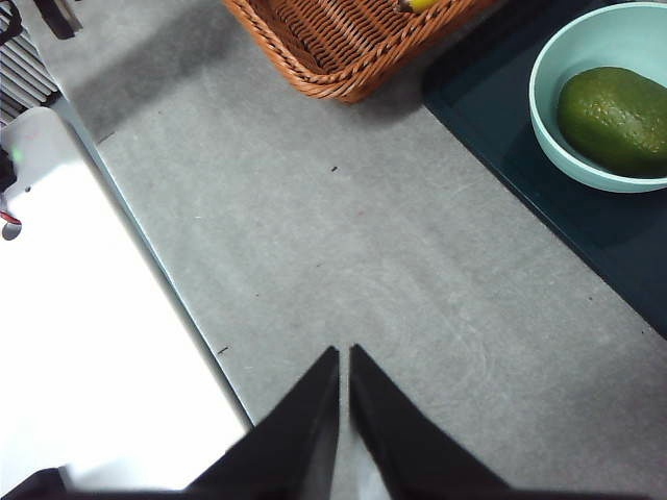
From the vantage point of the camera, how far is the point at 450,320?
0.316 m

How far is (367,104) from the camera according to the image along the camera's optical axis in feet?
1.236

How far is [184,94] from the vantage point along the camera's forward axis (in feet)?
1.366

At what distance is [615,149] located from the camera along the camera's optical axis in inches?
11.32

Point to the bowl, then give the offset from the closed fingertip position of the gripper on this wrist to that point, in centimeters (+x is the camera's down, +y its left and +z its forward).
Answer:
(552, 104), offset (-12.6, -14.0, 19.2)

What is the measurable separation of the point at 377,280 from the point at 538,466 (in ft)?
0.494

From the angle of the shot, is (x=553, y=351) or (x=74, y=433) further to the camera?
(x=74, y=433)

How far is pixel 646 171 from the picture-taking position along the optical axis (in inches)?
11.20

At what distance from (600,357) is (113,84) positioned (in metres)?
0.455

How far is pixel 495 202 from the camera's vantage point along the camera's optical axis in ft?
1.096

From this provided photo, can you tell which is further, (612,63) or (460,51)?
(460,51)

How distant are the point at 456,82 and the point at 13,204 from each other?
1.296ft

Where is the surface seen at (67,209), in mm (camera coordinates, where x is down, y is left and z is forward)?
(-33, 235, 404)

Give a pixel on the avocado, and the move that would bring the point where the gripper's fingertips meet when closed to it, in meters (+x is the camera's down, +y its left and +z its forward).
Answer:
(614,119), offset (-0.107, -0.162, 0.160)

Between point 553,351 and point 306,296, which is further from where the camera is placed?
point 306,296

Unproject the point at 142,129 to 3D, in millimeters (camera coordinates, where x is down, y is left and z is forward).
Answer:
(-105, 175, 415)

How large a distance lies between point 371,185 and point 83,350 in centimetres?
25.5

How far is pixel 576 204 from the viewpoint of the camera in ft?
1.050

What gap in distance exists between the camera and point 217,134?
39.8 cm
